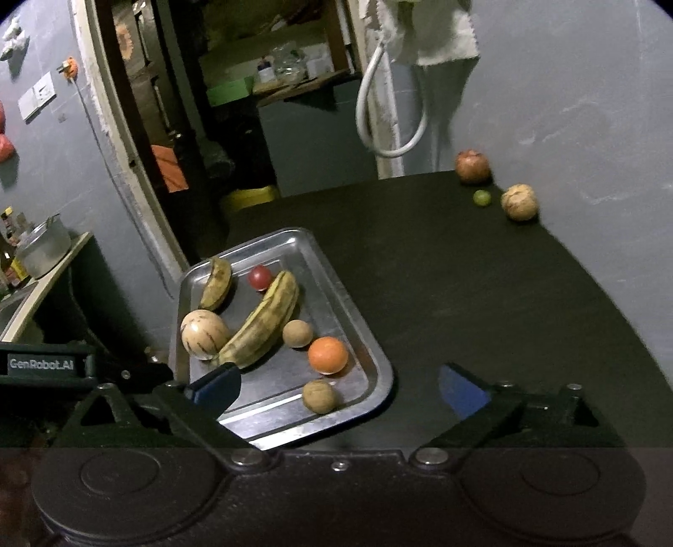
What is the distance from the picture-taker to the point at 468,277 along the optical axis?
0.341m

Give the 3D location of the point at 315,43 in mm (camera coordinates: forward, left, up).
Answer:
(1566, 155, 1583)

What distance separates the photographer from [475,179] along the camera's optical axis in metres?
0.495

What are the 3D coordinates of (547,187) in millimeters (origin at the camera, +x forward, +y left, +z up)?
(360, -296, 145)

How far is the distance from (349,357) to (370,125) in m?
0.751

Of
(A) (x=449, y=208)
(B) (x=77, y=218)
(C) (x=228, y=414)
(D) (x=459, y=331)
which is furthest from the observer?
(B) (x=77, y=218)

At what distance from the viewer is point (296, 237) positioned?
45.1 centimetres

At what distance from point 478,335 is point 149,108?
1.741 metres

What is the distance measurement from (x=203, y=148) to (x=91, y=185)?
91.2 cm

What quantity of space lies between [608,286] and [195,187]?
5.582 feet

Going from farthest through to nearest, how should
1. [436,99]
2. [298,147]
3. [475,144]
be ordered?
[298,147] > [436,99] > [475,144]

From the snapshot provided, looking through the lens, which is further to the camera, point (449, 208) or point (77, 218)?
point (77, 218)

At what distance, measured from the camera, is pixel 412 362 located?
0.274m

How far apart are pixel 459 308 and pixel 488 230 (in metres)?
0.163

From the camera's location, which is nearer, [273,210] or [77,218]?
[273,210]

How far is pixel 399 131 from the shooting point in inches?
29.87

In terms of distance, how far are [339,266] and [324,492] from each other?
0.356 metres

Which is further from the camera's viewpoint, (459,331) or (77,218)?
(77,218)

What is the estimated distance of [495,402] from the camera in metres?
0.077

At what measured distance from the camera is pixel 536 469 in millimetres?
44

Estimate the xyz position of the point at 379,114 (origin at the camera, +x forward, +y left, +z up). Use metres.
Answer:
(0.741, -0.107, 0.467)

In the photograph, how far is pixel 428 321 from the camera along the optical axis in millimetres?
305

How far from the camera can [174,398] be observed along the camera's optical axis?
80 mm
